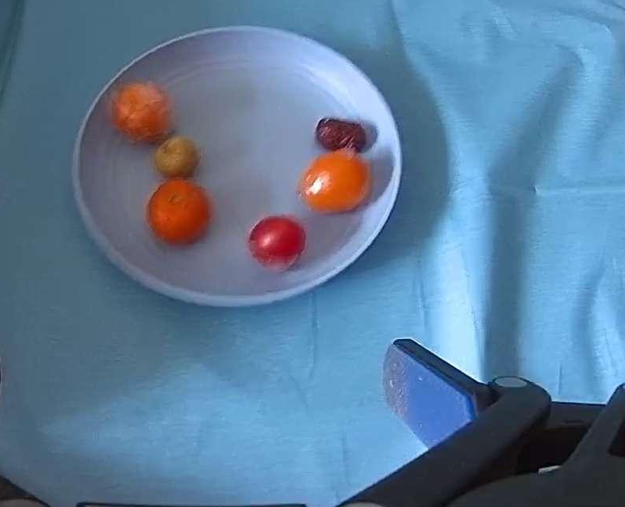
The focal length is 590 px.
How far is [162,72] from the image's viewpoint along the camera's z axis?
14.82 inches

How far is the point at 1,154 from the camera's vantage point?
349mm

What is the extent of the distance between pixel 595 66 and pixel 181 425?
40.1 centimetres

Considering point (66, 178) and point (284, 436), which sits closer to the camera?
point (284, 436)

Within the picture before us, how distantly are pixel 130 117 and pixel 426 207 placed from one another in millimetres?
192

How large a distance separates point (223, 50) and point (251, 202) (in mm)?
115

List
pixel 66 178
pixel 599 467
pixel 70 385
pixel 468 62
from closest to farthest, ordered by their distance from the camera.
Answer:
pixel 599 467, pixel 70 385, pixel 66 178, pixel 468 62

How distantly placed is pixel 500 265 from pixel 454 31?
0.640 ft

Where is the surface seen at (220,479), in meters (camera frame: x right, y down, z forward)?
(-0.045, 0.122, 0.298)

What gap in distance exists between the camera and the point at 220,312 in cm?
32.9

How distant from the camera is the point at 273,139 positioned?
1.219ft

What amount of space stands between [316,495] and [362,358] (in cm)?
8.0

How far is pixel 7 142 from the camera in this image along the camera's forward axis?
1.158ft

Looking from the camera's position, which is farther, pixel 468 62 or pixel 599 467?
pixel 468 62

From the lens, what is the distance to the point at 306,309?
0.335 m

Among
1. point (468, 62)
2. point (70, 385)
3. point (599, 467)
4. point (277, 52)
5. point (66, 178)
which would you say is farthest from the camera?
point (468, 62)

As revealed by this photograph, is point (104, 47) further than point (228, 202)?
Yes

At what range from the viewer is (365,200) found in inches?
13.86

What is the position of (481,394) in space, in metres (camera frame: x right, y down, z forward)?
(0.032, 0.027, 0.106)

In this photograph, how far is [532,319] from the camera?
13.27 inches

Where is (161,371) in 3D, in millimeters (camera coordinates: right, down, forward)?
(-81, 66, 314)

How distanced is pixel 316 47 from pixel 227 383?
22.5cm

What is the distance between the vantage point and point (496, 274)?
343 mm
